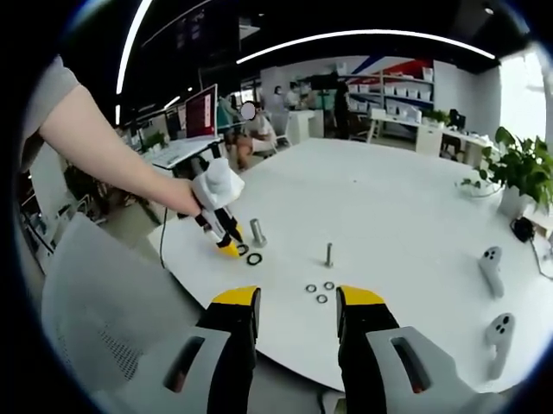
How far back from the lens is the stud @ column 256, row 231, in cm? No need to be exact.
Roughly 38 cm from the viewpoint.
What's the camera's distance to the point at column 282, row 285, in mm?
Its depth is about 310 mm.
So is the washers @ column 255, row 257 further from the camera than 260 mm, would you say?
yes
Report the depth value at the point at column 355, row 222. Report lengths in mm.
431 mm.
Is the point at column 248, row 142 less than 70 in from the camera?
no
